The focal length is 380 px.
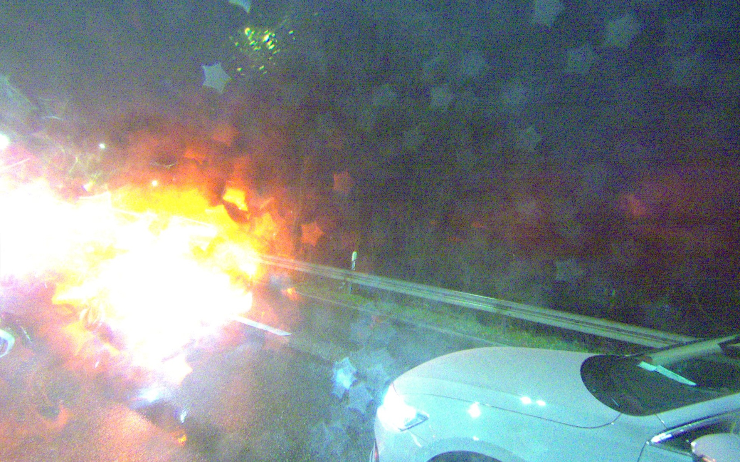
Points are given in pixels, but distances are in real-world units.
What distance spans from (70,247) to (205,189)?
1859 centimetres

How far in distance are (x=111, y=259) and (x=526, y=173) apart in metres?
12.0

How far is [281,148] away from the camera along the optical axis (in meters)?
16.4

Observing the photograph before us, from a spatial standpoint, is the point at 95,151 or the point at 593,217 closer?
the point at 593,217

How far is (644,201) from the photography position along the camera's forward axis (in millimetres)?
13406

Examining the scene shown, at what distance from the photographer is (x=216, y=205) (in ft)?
63.5

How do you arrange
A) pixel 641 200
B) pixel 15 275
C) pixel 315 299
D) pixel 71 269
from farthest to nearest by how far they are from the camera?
1. pixel 641 200
2. pixel 315 299
3. pixel 15 275
4. pixel 71 269

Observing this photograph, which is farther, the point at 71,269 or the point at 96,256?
the point at 71,269

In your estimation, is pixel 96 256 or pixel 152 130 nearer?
pixel 96 256

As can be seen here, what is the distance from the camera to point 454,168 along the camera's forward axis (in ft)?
42.6

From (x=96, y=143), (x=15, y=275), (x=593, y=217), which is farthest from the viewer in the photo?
(x=96, y=143)

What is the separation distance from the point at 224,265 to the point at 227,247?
262 mm

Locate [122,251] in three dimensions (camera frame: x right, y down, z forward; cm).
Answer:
(-284, 12, 434)

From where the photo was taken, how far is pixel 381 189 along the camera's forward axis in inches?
608

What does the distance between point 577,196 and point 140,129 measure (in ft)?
118

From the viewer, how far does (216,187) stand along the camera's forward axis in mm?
21013

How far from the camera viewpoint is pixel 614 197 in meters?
13.6

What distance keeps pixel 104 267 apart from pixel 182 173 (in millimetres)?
20540

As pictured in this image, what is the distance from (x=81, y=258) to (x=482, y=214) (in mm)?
12269

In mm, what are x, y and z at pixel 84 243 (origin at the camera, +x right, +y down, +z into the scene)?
(-3622, 32, 4801)

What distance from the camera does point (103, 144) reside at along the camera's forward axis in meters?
34.5

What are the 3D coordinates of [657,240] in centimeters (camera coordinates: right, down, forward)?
(948, -5, 1260)

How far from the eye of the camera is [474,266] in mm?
11925
